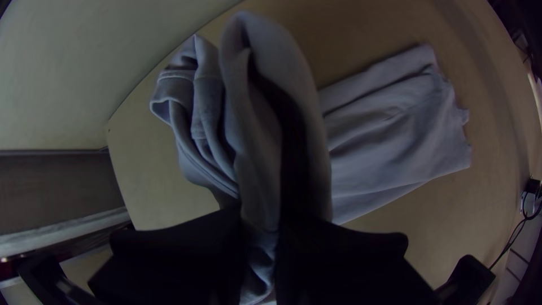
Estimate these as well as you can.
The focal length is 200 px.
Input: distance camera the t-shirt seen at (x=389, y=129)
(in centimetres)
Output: 22.0 cm.
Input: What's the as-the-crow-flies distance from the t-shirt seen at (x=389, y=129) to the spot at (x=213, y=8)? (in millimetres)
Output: 364 mm.
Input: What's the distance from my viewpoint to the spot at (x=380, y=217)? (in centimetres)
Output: 22.8 cm.
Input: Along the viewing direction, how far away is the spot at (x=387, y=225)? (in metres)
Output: 0.224 m.
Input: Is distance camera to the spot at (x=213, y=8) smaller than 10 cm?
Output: No.
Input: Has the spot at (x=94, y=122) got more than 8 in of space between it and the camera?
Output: Yes.
